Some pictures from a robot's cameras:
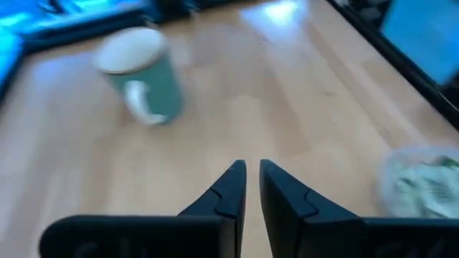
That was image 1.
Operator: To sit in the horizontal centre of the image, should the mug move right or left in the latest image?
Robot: right
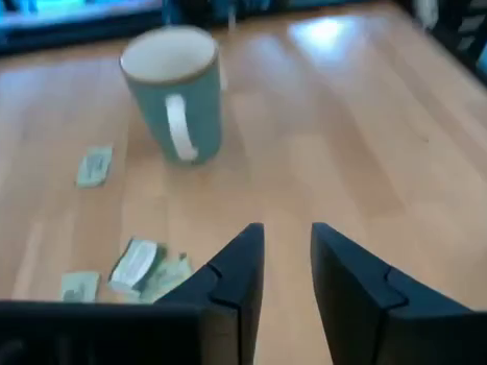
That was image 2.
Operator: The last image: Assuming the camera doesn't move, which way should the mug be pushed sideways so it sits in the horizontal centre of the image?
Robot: right
